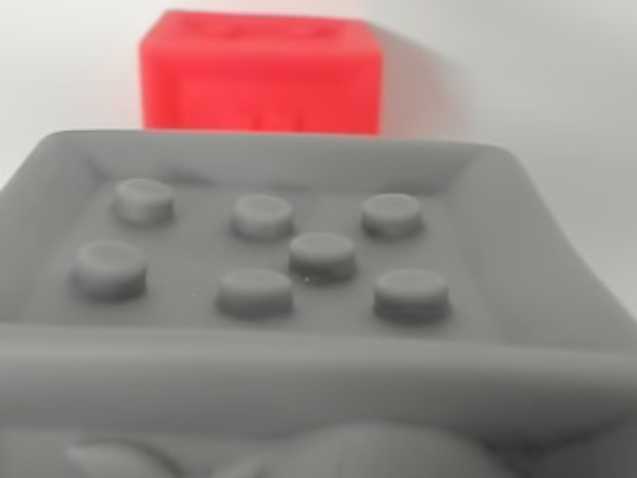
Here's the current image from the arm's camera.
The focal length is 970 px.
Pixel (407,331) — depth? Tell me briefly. 7.5 centimetres.
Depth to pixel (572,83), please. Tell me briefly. Around 26.7 centimetres.
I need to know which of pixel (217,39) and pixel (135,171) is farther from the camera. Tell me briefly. Pixel (217,39) is further.
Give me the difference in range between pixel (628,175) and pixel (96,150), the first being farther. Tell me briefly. Pixel (628,175) is farther by 17.4 centimetres.
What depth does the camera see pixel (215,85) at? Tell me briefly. That's 21.6 centimetres.
